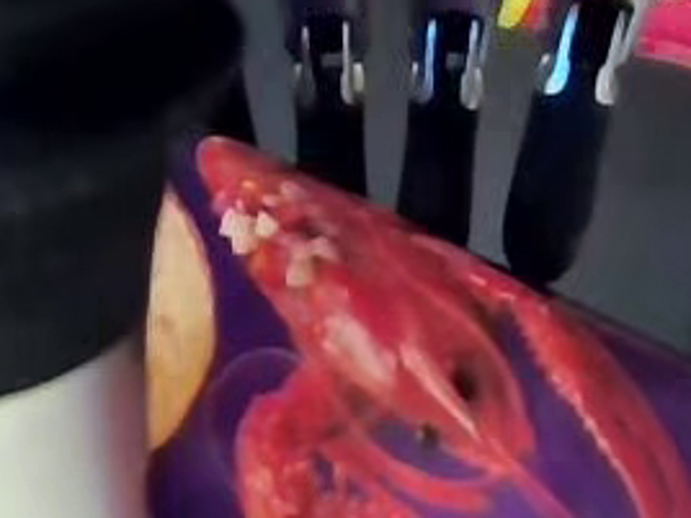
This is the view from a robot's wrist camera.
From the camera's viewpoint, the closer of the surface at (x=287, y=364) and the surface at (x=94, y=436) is the surface at (x=94, y=436).
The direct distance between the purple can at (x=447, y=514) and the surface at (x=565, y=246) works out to 2.4 inches.
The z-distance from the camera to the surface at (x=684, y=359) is 4.6 inches.
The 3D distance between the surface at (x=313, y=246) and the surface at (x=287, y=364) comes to 0.6 inches.
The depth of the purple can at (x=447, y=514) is 3.8 inches.
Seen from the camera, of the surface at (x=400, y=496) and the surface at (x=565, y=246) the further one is the surface at (x=565, y=246).
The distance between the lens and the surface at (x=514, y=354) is 4.1 inches.
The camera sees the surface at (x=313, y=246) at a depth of 4.0 inches.
